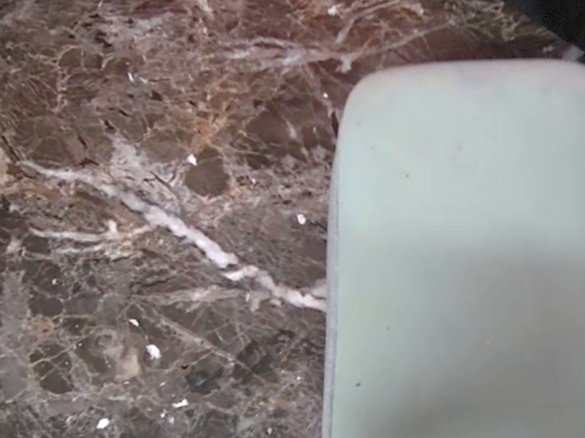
[request] What distance separates the surface at (425, 292) from the camera? No need to be exact.
[reply] about 13 centimetres
[request] Which object lies further away from the lens, the surface at (241, 64) or the closed mint sleeve at (474, 329)?
[reply] the surface at (241, 64)
[request] How far is the surface at (101, 83) from me, looking through this camera? No need to be exact.
[reply] about 23 centimetres
[request] nearer the camera? the surface at (548, 431) or the surface at (71, 36)
[reply] the surface at (548, 431)
[request] Check: the surface at (582, 2) nearer than 7 centimetres to camera? Write 1 for yes and 0 for no.
[reply] 0
